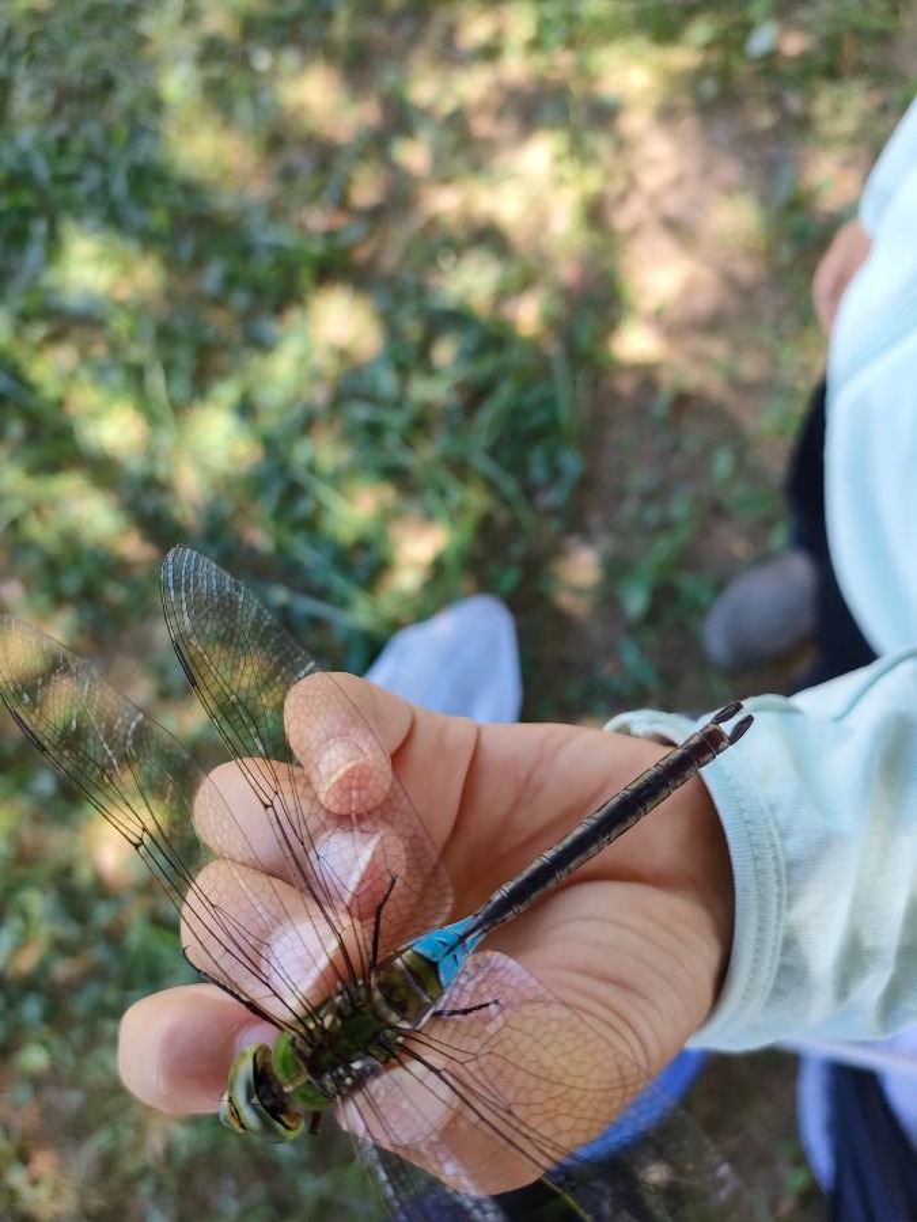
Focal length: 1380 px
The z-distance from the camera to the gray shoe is 968 mm.
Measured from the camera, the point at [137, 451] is 1116 mm away.
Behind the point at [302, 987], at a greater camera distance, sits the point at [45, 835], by 417 mm.
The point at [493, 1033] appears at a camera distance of 600 mm.
